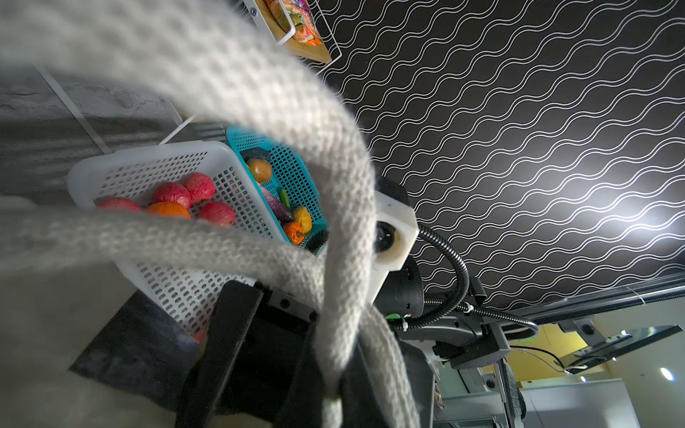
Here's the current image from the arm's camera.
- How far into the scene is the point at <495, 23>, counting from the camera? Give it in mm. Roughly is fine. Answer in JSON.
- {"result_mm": 523}
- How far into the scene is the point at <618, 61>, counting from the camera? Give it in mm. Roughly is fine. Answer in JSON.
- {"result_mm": 499}
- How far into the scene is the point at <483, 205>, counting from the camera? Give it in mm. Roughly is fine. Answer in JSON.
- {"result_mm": 644}
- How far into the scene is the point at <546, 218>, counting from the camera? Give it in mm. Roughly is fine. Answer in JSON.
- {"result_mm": 618}
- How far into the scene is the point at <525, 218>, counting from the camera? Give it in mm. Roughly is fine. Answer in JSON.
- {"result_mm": 630}
